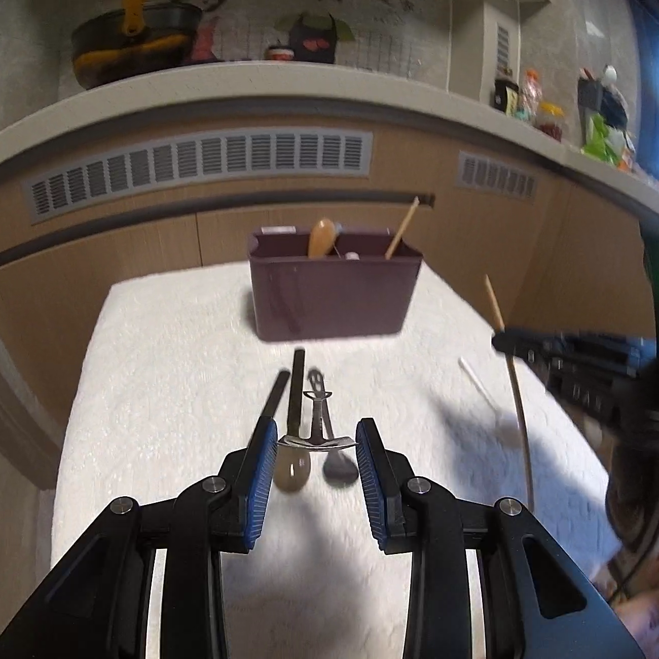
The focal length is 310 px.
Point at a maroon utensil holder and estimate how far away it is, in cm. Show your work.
Location: (331, 296)
Endpoints: (252, 287), (417, 279)
Apparent size = √((417 − 252)² + (287 − 279)²) = 165 px
True size ≈ 17.7 cm
Distance = focal length × true size / apparent size = 310 × 17.7 / 165 = 33.3 cm
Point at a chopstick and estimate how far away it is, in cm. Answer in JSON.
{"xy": [528, 483], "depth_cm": 21.3}
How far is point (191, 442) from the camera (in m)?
0.247
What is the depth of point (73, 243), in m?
0.384
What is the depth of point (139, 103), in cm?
27.7
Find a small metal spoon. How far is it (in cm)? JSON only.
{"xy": [339, 470], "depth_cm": 23.6}
